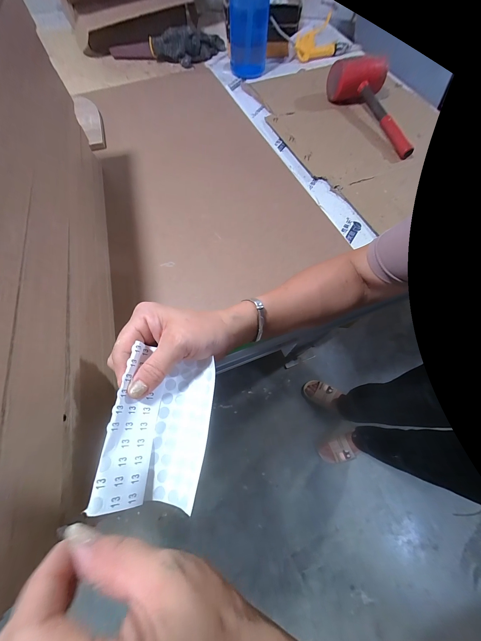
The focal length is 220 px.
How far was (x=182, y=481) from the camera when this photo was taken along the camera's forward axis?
18.2 cm

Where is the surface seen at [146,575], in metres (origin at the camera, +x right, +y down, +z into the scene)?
(-0.046, 0.126, 0.111)

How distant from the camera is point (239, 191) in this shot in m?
0.455

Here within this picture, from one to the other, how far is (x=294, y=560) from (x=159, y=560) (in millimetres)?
1198

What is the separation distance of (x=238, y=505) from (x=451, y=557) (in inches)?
35.60

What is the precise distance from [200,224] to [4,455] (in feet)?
1.281

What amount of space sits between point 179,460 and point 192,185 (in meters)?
0.494

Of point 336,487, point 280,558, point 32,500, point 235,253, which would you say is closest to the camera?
point 32,500

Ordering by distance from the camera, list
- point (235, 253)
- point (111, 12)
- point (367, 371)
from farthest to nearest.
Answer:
1. point (367, 371)
2. point (111, 12)
3. point (235, 253)

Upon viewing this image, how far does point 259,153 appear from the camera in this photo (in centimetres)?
50.9

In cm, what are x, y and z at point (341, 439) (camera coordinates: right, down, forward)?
(46.8, 55.2, 103.8)

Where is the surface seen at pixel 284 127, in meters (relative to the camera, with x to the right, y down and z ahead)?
(0.112, -0.492, 0.574)

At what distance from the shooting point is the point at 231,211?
43.4cm

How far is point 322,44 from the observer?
72.1 cm

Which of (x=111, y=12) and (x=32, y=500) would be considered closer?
(x=32, y=500)

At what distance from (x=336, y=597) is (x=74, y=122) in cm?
165.9

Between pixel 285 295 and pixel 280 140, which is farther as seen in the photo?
pixel 280 140

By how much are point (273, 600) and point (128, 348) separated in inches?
49.92

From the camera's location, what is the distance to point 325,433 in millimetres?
1087

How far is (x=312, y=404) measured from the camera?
1.139m

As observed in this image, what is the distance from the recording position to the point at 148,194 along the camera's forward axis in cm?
45.8

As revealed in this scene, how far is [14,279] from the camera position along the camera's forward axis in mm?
176

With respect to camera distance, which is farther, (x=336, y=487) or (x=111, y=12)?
(x=336, y=487)
